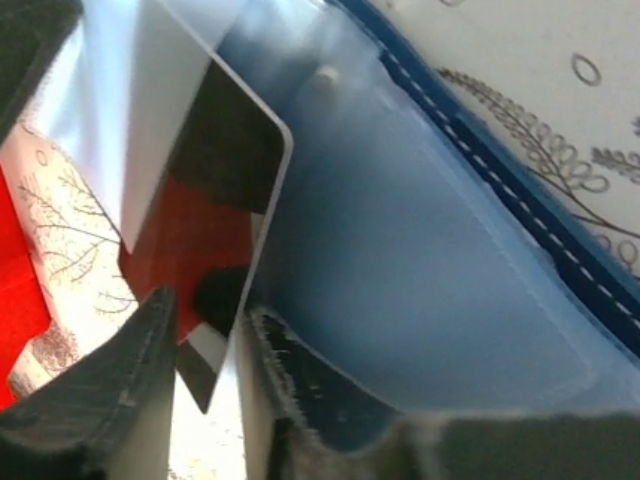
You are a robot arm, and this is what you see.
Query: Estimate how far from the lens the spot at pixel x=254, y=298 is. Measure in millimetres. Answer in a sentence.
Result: The distance from the camera to the spot at pixel x=254, y=298 is 150 mm.
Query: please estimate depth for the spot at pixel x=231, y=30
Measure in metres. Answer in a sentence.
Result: The z-distance from the camera to the spot at pixel x=231, y=30 is 0.122 m.
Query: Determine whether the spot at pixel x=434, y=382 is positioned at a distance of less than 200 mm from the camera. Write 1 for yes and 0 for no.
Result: 1
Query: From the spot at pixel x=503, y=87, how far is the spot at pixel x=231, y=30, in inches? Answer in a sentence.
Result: The estimated distance from the spot at pixel x=231, y=30 to the spot at pixel x=503, y=87 is 2.1 in.
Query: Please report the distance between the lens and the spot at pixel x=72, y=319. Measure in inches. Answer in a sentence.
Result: The range from the camera to the spot at pixel x=72, y=319 is 9.5 in.
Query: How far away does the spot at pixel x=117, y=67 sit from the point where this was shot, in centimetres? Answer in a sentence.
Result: The spot at pixel x=117, y=67 has a depth from the camera of 15.0 cm.
